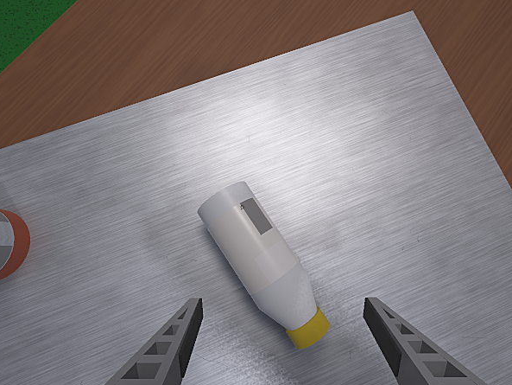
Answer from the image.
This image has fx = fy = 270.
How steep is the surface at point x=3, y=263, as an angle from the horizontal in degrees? 89
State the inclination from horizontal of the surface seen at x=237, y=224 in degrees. 3
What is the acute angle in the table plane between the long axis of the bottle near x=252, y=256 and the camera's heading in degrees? 34
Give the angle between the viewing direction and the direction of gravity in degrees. 13
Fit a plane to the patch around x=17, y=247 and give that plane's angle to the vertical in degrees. 0
